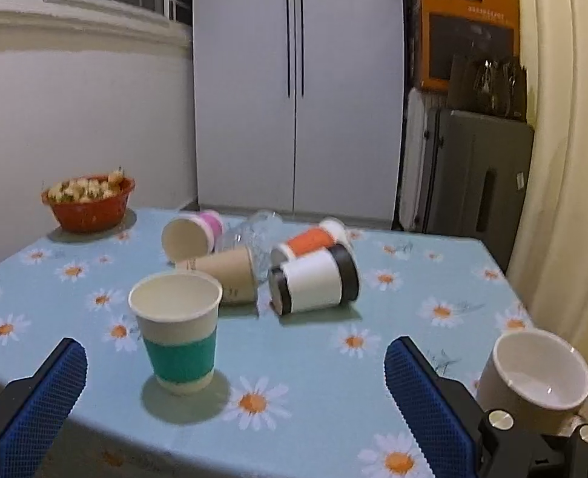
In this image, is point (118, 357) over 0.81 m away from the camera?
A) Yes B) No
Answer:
B) No
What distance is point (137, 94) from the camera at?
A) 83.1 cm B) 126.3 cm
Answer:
B) 126.3 cm
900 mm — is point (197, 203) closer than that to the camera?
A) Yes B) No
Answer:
B) No
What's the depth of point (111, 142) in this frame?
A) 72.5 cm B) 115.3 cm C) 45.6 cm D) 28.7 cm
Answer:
B) 115.3 cm
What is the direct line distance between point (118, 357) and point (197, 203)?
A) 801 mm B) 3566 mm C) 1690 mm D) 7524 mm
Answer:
C) 1690 mm
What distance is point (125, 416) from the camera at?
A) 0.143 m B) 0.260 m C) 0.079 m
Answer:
B) 0.260 m
